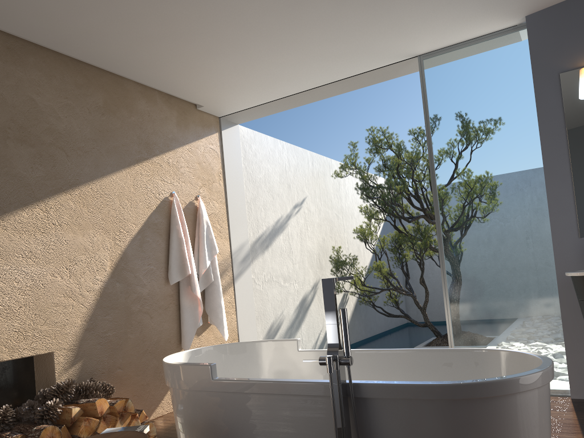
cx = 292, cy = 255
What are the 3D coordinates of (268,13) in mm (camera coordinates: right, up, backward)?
(-169, 1720, -3592)

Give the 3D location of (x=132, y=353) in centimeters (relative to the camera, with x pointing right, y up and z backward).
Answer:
(-136, -83, -427)

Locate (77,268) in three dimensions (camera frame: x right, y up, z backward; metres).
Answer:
(-1.66, -0.10, -3.90)

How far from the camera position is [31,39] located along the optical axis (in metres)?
3.64

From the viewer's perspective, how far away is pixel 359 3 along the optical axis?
3.57 m

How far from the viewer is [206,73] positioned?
449cm

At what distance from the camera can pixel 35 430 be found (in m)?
3.14

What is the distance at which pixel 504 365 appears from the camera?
2.56m

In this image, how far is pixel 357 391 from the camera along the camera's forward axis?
2.12 metres

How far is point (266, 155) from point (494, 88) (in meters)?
3.02

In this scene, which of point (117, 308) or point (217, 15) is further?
point (117, 308)

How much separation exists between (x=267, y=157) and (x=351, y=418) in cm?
479

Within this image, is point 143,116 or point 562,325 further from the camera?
point 143,116

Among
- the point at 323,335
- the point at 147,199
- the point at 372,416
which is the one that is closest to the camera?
the point at 372,416

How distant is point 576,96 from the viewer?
381 centimetres

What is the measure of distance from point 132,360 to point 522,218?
3447mm

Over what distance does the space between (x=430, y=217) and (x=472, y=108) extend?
2.98 metres

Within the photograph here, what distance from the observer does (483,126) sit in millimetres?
4266

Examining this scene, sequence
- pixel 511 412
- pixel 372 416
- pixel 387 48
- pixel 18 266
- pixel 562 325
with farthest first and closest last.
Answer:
pixel 387 48 > pixel 562 325 > pixel 18 266 > pixel 372 416 > pixel 511 412

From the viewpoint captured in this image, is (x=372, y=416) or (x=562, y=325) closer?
(x=372, y=416)

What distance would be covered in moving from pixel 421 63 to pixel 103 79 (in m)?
2.79

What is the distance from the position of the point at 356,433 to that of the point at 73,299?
8.66 feet

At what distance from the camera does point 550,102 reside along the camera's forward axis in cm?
391
